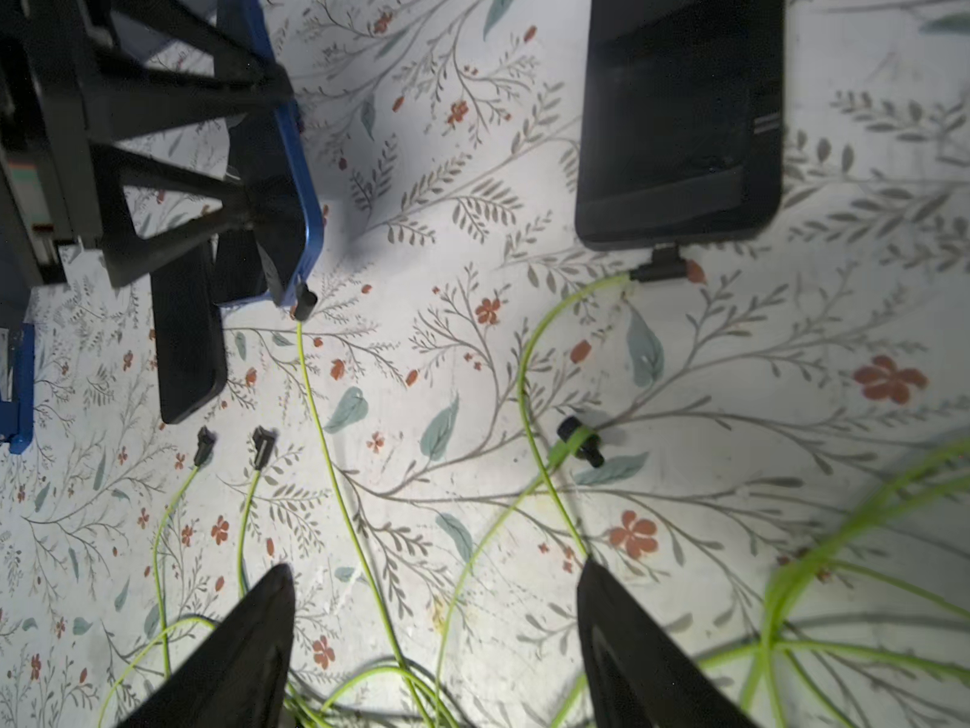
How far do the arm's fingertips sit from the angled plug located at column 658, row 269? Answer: 5.3in
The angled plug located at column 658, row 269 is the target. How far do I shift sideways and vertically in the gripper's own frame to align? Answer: right 3.3in; up 1.8in
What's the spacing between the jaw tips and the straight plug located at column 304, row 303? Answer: 5.2in
